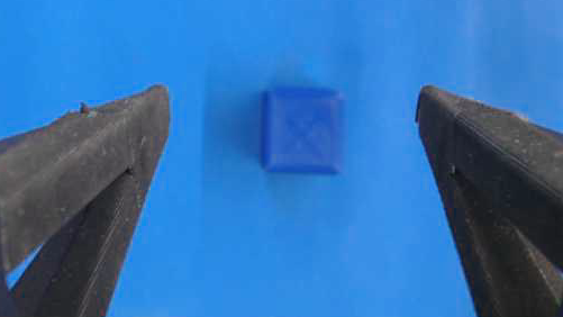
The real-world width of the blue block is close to 3.8 cm.
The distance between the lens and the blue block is 32.7 cm.
